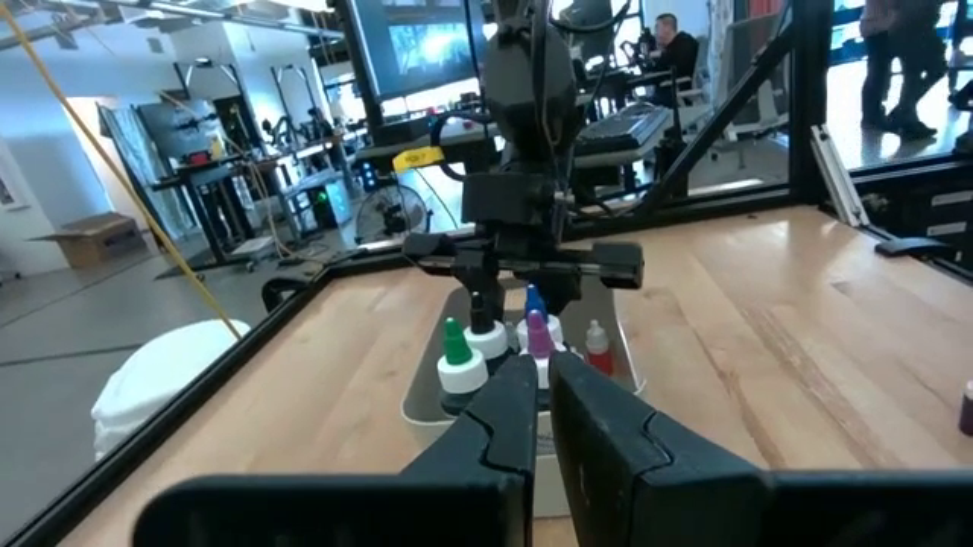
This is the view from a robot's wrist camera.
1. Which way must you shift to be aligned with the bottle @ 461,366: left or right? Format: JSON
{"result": "left"}
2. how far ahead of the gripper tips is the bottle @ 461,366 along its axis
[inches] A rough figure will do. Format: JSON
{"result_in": 6}
